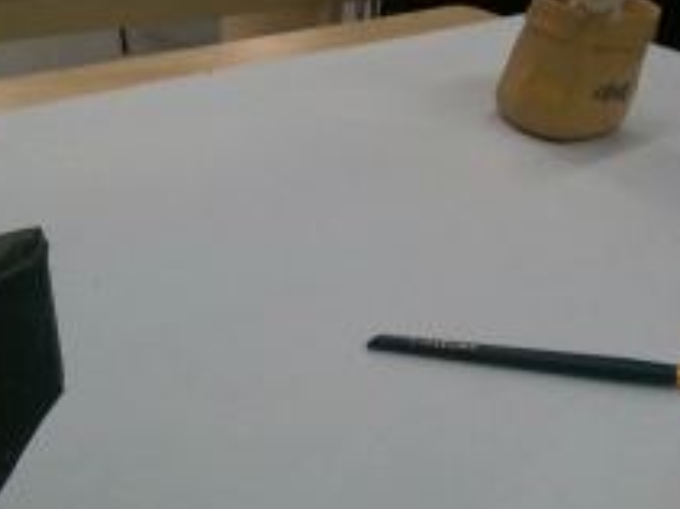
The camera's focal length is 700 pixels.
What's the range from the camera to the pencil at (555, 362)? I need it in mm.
Roughly 250 mm.
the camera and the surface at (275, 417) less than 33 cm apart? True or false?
true
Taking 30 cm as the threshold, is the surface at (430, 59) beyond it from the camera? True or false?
true
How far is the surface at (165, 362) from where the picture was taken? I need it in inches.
Close to 9.3 in.
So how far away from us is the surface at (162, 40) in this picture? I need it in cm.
Around 254.8 cm.
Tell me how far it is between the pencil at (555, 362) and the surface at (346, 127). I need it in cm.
approx 21.2 cm
